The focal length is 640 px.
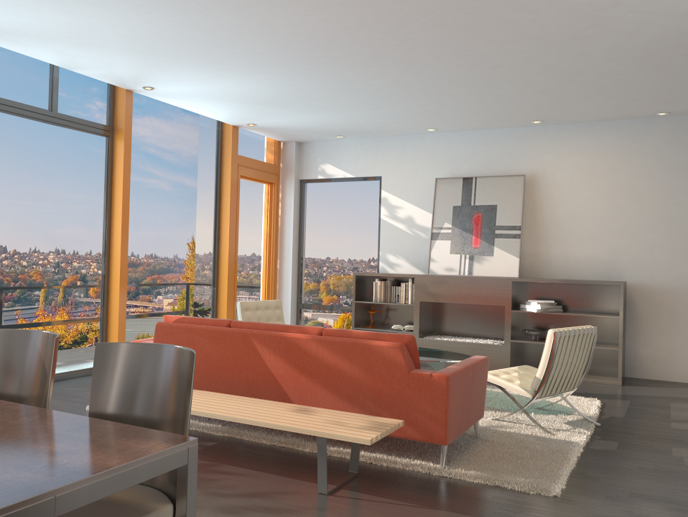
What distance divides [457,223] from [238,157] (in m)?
3.18

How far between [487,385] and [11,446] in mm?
5768

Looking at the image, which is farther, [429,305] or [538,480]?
[429,305]

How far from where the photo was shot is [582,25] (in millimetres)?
4868

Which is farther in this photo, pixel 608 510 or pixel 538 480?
pixel 538 480

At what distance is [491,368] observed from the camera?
786 centimetres

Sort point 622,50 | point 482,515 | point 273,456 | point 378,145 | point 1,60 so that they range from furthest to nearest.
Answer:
point 378,145
point 1,60
point 622,50
point 273,456
point 482,515

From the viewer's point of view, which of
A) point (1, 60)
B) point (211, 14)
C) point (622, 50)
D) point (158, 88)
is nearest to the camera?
point (211, 14)

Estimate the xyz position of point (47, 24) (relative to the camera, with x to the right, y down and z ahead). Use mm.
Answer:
(-2394, -1888, 5091)

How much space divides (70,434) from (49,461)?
28 centimetres

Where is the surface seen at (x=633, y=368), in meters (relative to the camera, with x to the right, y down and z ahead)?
(3.50, 1.33, 7.78)

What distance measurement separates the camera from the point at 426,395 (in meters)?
3.92

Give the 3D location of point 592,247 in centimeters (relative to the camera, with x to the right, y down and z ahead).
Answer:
(311, -14, 801)

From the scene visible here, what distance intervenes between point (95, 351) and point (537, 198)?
697 centimetres

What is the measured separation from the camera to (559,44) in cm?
530

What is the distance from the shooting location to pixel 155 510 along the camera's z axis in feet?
6.70

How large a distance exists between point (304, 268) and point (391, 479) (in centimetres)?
628

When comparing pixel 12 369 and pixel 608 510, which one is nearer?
pixel 12 369

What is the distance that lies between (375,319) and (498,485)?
542 cm

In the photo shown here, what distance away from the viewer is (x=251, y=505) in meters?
3.35

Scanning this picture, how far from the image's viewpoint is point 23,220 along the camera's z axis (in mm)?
6136

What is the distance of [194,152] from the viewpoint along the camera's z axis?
8.37 meters

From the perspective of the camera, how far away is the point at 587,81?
6.32 m
